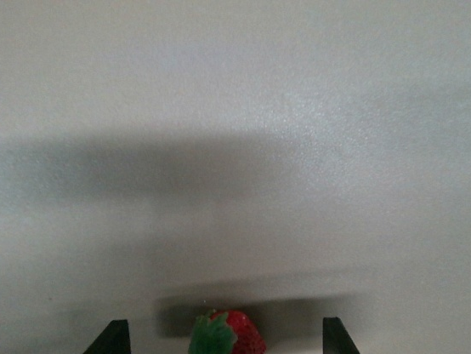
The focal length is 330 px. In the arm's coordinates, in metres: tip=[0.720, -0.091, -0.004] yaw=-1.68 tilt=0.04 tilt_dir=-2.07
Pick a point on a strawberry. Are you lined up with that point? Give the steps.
Strawberry: at (226, 348)
Going straight down, the gripper lands at: (227, 325)
Offset right in the image ≈ 0.000 m
Offset up in the image ≈ 0.001 m
Image right, in the arm's axes = (cos(yaw), sin(yaw)) = (cos(-1.68), sin(-1.68)) = (-0.109, -0.994)
Image up, in the arm's axes = (-sin(yaw), cos(yaw)) = (0.994, -0.109)
Move = offset right · image right + offset up · image up = 0.000 · (-0.109, -0.994) + 0.001 · (0.994, -0.109) = (0.001, 0.000) m
Goal = tip + move = (0.720, -0.091) + (0.001, 0.000) = (0.721, -0.091) m
Length of the move = √(0.001² + 0.000²) = 0.001 m
Lined up (within 0.02 m)? 0.001 < 0.02, so yes
